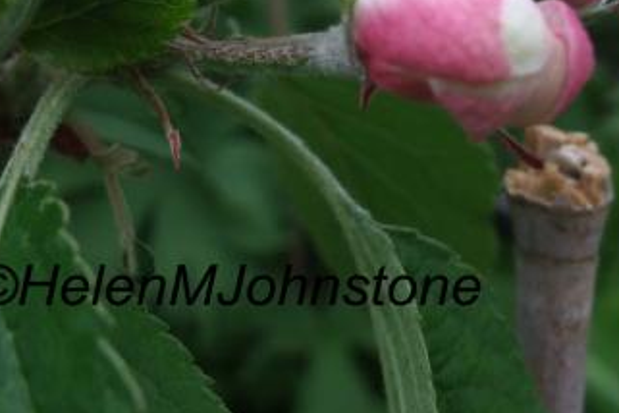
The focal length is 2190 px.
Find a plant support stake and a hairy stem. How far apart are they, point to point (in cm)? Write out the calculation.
Plant support stake: pixel (558, 261), depth ≈ 16.8 cm
Hairy stem: pixel (276, 53), depth ≈ 15.2 cm
Gap across the image ≈ 2.8 cm
Depth gap = 16.8 − 15.2 = 1.6 cm
Distance = √(gap across the image² + depth gap²) = √(2.8² + 1.6²) = 3.2 cm
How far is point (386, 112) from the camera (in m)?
0.183
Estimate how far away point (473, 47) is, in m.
0.135
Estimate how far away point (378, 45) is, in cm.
13.9
